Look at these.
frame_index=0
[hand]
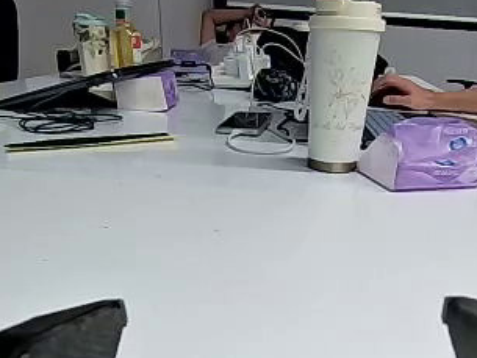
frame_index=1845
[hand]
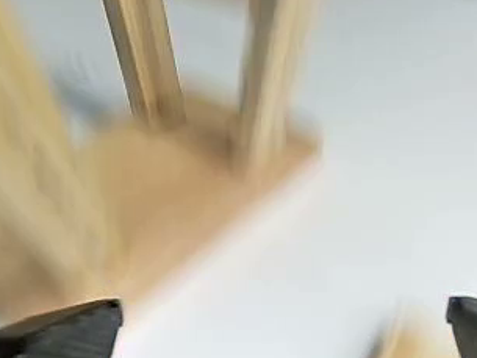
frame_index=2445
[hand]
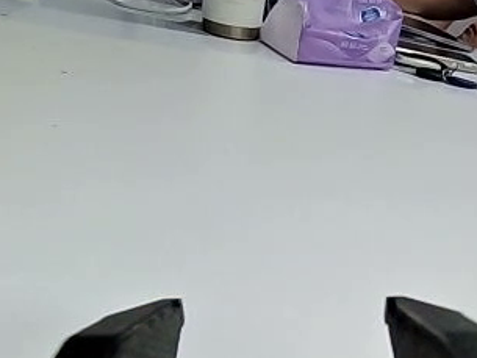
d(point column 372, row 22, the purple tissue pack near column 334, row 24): 4.1 cm
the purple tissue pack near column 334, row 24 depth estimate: 47.9 cm
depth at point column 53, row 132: 26.7 cm
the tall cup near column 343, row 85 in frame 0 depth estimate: 55.4 cm
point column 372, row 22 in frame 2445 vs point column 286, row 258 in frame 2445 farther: point column 372, row 22 in frame 2445
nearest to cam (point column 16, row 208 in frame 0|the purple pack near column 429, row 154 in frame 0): point column 16, row 208 in frame 0
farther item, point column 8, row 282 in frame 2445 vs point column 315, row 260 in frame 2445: point column 315, row 260 in frame 2445
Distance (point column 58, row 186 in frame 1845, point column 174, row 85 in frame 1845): 15.4 cm
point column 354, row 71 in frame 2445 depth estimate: 50.3 cm
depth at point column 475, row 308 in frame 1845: 8.3 cm
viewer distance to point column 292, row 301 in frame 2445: 16.6 cm
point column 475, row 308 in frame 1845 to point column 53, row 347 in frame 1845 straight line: 7.5 cm
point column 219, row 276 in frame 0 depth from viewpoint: 32.6 cm
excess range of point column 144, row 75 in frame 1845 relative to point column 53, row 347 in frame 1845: 25.8 cm
